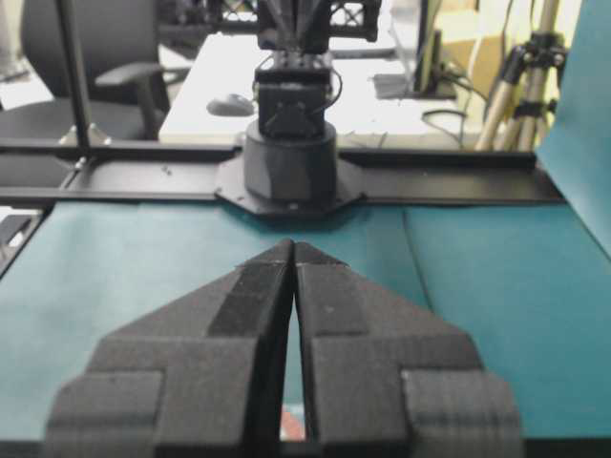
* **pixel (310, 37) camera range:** 25.9 inches
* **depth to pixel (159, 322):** 3.8 inches
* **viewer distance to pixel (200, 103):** 51.9 inches
